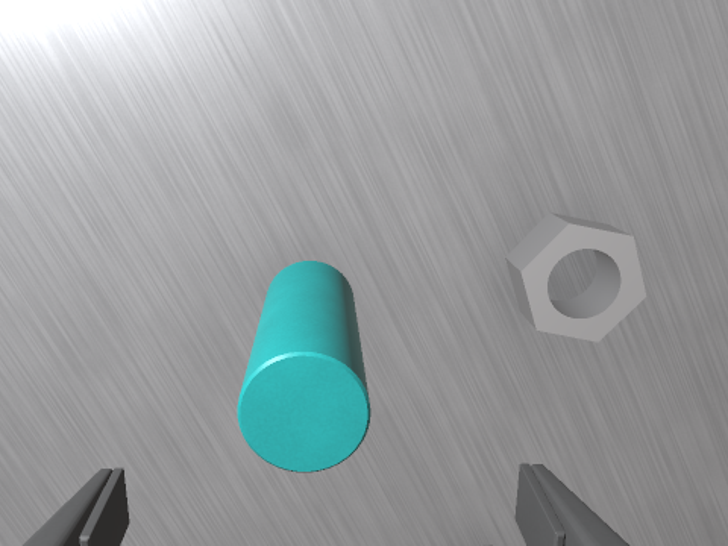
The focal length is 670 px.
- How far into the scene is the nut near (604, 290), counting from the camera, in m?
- about 0.244 m
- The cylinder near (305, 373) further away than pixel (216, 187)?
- nope
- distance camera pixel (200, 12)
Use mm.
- about 221 mm
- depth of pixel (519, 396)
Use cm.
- about 26.6 cm
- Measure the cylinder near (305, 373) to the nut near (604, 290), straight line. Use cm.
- about 13.0 cm
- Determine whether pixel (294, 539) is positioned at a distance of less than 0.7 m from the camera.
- yep
